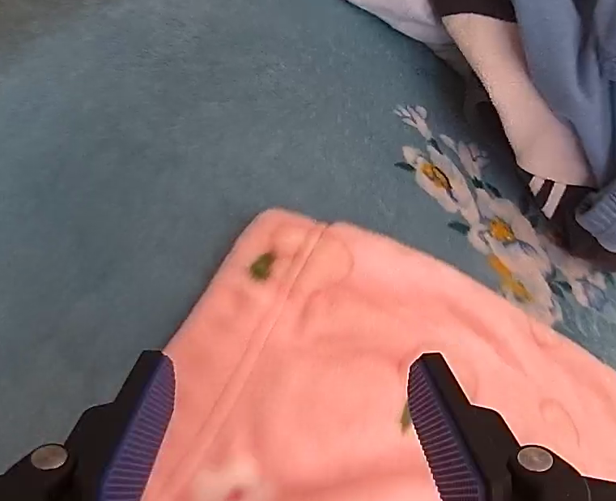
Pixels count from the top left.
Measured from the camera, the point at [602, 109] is 29.1 cm away.
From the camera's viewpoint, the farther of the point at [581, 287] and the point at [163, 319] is the point at [581, 287].
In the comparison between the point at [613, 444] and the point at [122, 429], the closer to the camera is the point at [122, 429].
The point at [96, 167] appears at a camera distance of 21.7 cm.
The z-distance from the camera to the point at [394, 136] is 33.6 cm.
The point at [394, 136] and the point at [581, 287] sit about 20.4 cm from each other.
